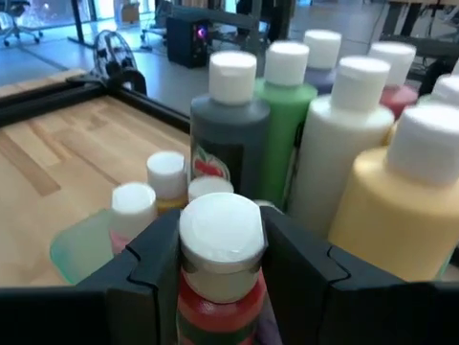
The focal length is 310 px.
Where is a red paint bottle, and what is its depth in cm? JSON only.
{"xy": [396, 53], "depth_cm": 19.4}
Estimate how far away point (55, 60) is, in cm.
340.5
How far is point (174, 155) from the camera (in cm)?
20.9
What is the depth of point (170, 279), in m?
0.08
